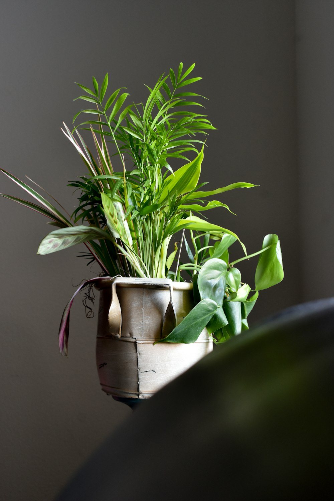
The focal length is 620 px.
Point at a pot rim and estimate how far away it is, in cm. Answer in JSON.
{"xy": [143, 283], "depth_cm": 79.5}
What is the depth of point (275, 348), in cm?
30.1
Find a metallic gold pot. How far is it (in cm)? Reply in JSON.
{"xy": [139, 335], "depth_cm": 78.8}
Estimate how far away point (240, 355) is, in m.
0.301
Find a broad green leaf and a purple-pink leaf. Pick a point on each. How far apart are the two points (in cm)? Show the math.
Broad green leaf: pixel (200, 228), depth ≈ 87.1 cm
Purple-pink leaf: pixel (66, 315), depth ≈ 85.1 cm
Gap in the image plane ≈ 22.2 cm
Depth gap = 87.1 − 85.1 = 2.0 cm
Distance = √(gap in the image plane² + depth gap²) = √(22.2² + 2.0²) = 22.3 cm
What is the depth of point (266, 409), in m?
0.301
